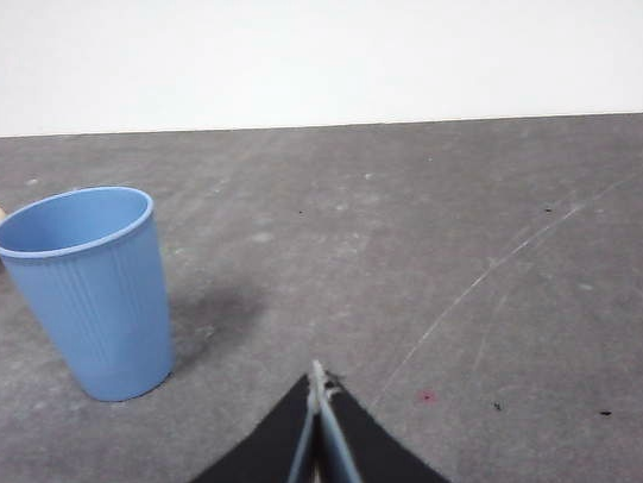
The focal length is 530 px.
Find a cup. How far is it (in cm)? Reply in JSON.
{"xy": [77, 250], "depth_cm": 25.4}
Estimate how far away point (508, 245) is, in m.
0.421
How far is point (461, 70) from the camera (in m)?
0.668
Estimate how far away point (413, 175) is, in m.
0.565
